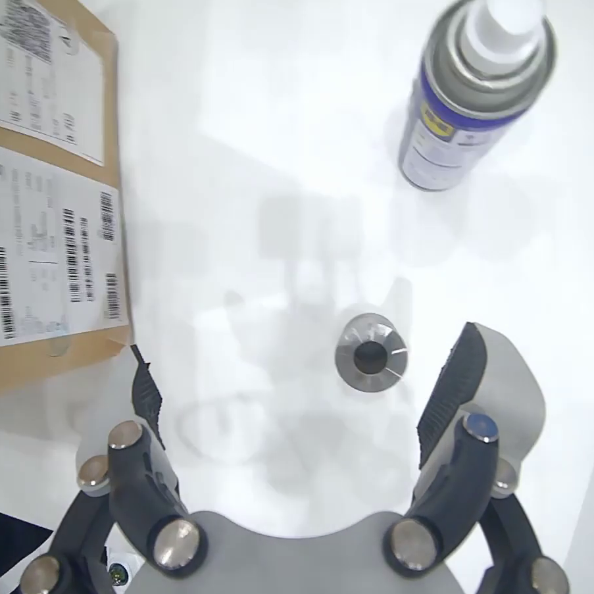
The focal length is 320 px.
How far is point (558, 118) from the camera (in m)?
0.18
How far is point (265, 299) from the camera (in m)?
0.23
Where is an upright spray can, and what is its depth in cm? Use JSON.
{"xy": [476, 90], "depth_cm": 9.9}
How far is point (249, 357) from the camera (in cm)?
23.8
